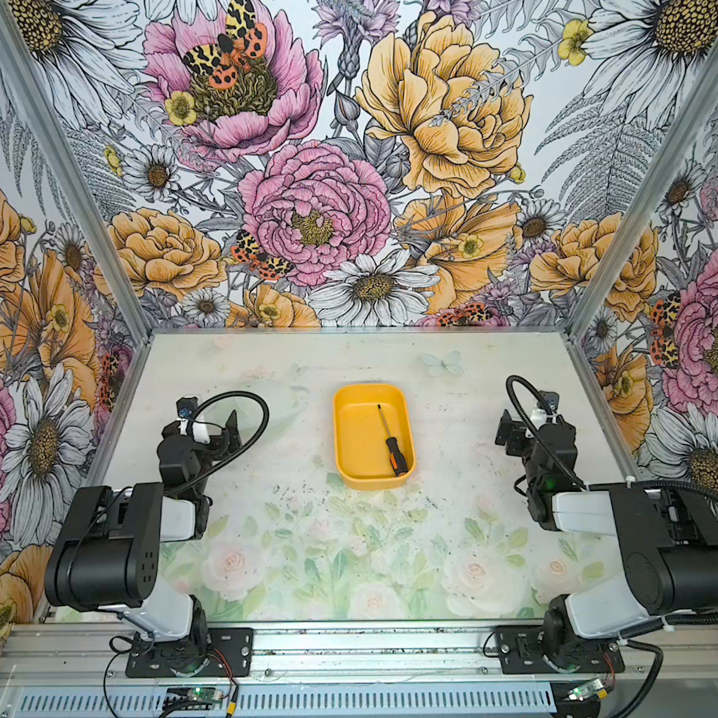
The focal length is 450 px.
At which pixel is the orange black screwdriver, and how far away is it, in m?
(399, 468), 0.949 m
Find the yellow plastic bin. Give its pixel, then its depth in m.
(362, 456), 0.984 m
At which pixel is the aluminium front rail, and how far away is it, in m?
(280, 653), 0.766 m
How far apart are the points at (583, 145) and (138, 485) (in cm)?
100.1
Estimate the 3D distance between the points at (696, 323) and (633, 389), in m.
0.23
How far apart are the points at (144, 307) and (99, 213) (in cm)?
27.6
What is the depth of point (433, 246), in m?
1.08
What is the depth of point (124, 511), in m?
0.53
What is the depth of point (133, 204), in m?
1.00
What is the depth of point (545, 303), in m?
1.23
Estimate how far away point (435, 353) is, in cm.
120.1
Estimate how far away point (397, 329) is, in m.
1.29
